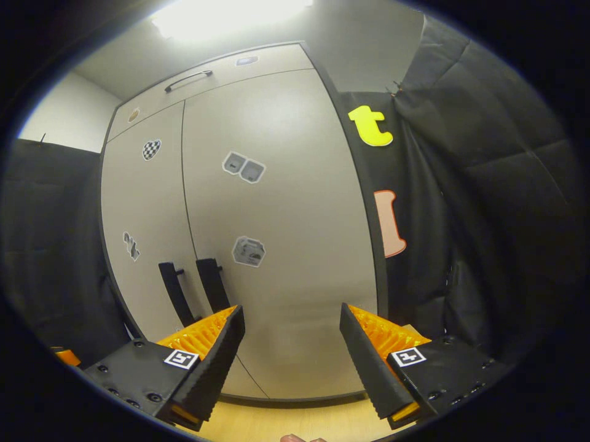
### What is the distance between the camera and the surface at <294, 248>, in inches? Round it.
10 inches

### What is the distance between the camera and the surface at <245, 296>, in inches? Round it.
10 inches

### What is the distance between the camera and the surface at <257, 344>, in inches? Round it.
10 inches

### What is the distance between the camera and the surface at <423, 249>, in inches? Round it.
30 inches

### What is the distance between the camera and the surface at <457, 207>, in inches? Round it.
23 inches

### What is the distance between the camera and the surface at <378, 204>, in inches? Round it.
32 inches

